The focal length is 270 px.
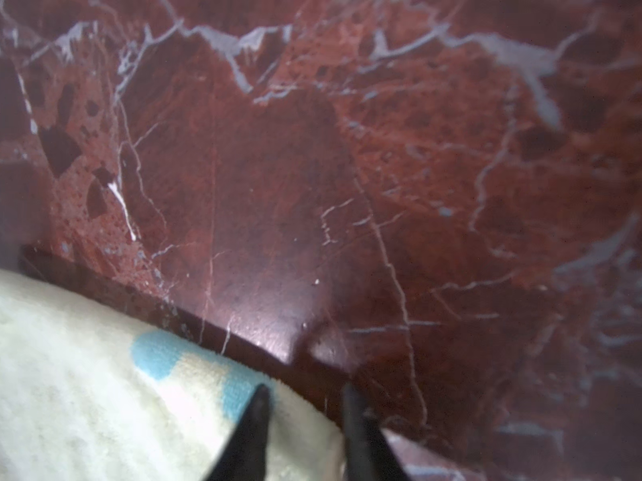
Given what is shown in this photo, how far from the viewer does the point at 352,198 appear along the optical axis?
87 mm

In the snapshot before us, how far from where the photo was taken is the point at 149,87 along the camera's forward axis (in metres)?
0.104

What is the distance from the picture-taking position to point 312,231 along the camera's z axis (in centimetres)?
9.3

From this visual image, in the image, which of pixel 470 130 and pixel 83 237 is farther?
pixel 83 237

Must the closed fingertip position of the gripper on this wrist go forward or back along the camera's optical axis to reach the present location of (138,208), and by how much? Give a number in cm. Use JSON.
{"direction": "forward", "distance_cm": 2.1}

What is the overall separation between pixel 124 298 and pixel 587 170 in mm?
174

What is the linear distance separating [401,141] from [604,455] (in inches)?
3.79

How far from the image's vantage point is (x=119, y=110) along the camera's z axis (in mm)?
111

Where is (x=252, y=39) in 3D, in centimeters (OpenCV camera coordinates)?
(-2.3, -6.3, 9.0)

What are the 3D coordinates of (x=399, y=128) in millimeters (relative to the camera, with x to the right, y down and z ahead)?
(22, -30, 81)

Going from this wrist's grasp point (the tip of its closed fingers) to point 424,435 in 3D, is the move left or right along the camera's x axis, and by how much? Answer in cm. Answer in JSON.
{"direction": "right", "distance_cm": 4.1}

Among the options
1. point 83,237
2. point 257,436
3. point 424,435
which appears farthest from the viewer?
point 83,237

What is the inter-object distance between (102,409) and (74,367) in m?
0.023

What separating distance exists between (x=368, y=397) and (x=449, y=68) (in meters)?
0.098

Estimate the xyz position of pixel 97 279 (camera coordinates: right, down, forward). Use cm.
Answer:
(-11.3, 1.8, 13.0)

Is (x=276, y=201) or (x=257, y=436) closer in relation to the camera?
(x=257, y=436)

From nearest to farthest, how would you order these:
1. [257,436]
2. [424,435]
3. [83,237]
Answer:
[257,436] < [424,435] < [83,237]

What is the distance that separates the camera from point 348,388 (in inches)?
3.65

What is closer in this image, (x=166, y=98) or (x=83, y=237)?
(x=166, y=98)

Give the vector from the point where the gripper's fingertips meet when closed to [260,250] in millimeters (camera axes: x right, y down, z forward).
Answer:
(-15, -47, 6)

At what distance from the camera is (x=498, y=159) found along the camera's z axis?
0.075 meters

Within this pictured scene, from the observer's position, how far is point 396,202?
84 mm

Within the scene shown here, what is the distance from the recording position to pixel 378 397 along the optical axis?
94mm

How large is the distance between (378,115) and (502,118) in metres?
0.031

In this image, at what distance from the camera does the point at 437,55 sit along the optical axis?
7.6cm

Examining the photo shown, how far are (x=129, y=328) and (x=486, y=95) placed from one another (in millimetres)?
150

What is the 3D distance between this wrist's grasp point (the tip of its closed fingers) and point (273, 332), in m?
0.023
